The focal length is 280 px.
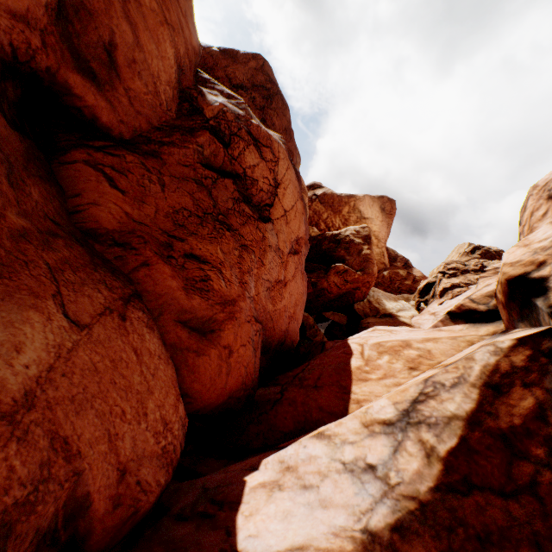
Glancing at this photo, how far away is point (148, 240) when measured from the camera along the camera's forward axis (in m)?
7.73

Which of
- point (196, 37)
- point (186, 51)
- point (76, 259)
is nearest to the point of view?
point (76, 259)

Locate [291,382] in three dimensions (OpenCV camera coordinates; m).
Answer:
(0.65, 4.59, 11.89)

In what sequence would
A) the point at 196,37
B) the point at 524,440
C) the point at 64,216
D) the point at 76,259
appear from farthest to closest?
the point at 196,37 > the point at 64,216 > the point at 76,259 > the point at 524,440

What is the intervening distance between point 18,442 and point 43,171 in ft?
23.9

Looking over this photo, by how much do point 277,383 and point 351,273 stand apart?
73.5ft

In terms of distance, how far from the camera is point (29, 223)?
5852mm

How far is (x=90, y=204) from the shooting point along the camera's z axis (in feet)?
25.4

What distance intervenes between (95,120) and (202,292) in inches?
281

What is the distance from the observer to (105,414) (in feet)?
16.0

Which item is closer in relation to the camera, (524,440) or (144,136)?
(524,440)

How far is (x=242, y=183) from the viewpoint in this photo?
47.9 ft

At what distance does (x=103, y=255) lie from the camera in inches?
290

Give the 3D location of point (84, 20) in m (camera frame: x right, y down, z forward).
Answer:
(-6.35, -8.50, 9.17)

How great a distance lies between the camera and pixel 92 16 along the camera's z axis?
9.39 m

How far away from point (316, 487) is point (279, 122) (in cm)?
3493

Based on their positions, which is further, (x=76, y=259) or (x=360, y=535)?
(x=76, y=259)

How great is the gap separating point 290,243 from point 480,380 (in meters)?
12.6

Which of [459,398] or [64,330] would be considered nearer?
[64,330]

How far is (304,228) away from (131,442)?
15617 millimetres

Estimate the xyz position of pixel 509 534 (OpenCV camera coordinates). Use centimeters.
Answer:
(365, 404, 432)

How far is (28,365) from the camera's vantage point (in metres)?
4.09

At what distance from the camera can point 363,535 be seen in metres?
4.51
